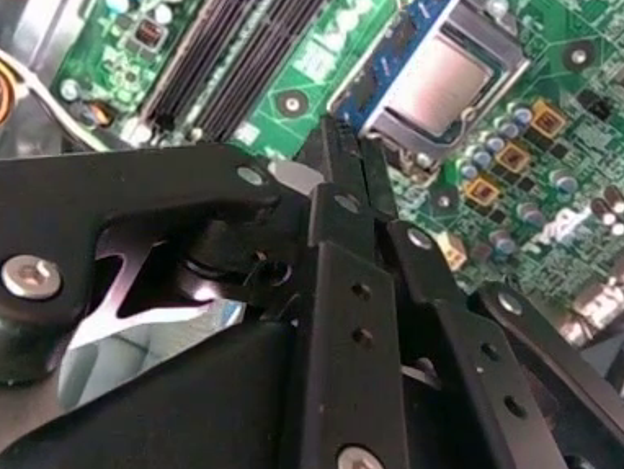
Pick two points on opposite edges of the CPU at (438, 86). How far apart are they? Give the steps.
Real span ~ 3.2 cm
Edge pixels: (412, 123), (465, 50)
Span in the image = sqrt((465 - 412)**2 + (123 - 50)**2) = 90 px
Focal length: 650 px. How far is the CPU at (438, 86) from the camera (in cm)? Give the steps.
Depth = focal length * real span / span in the image = 650 * 3.2 / 90 = 23.1 cm
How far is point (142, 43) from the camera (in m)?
0.231
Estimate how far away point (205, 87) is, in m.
0.244
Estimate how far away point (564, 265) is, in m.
0.281
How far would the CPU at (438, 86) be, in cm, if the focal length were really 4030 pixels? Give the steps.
Depth = focal length * real span / span in the image = 4030 * 3.2 / 90 = 143.3 cm
